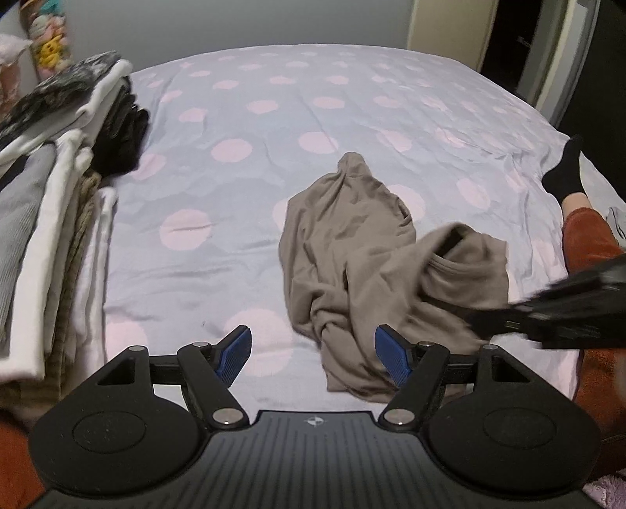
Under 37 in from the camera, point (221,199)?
Yes.
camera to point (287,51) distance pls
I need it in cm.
Roughly 88.8 cm from the viewpoint.
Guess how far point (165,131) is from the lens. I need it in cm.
Looks like 49.9 cm.
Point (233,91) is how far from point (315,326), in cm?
Just about 62.9 cm.
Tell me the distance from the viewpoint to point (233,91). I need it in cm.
Looks like 61.6 cm.
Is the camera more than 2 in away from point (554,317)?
Yes.
